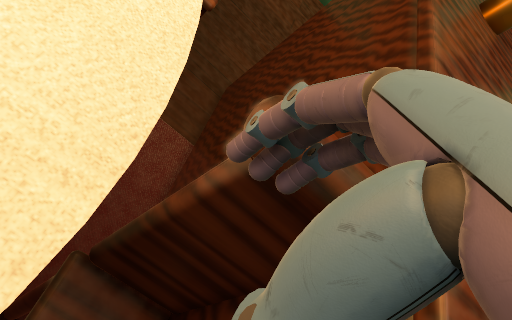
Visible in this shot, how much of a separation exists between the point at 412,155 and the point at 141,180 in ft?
4.44

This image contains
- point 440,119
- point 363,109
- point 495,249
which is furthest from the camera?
point 363,109

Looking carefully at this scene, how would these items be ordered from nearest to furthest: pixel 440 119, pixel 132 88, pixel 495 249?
pixel 495 249, pixel 440 119, pixel 132 88

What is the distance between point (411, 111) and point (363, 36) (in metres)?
0.95

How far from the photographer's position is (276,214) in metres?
0.48

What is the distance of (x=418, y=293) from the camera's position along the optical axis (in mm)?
84

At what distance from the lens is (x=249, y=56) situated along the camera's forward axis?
210.7 cm

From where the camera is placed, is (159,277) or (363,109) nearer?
(363,109)

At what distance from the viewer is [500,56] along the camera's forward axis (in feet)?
3.38

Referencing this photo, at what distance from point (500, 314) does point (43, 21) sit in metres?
0.56

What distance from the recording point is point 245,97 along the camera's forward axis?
1467 mm

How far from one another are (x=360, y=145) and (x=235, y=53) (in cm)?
192.0

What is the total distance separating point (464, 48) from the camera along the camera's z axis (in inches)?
31.62

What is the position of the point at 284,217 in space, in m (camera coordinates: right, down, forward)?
(0.033, 0.067, 0.479)

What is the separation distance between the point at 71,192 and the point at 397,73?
1.334 feet

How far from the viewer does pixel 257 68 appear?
5.335 ft

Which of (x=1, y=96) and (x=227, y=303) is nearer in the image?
(x=1, y=96)

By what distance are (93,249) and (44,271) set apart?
0.48 meters

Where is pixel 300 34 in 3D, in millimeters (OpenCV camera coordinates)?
(157, -443, 1460)

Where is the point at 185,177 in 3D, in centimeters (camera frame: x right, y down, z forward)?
(-23.4, 5.8, 137.4)

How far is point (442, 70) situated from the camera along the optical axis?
643 mm

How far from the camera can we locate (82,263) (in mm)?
726

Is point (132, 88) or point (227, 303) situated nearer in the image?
point (132, 88)
